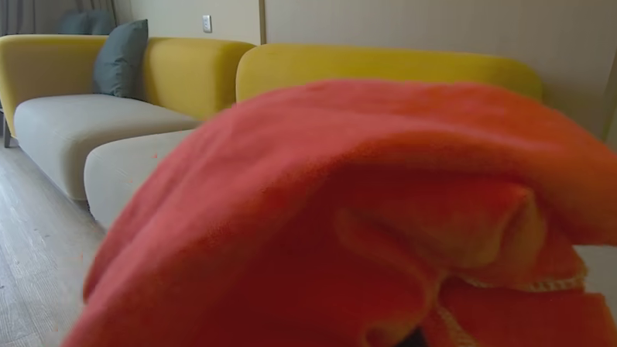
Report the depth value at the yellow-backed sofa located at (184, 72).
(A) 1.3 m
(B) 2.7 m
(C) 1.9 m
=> (C)
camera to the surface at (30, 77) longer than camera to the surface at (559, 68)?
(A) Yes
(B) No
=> (A)
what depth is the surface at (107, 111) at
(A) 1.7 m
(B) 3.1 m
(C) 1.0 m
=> (A)
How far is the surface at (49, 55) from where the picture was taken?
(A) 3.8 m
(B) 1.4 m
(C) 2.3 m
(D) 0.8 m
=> (C)
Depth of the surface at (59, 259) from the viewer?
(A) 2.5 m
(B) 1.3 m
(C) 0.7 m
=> (B)
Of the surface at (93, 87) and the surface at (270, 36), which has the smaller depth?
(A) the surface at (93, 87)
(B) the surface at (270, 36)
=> (B)
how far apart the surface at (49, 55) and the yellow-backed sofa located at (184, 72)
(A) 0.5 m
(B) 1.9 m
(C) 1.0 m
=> (C)
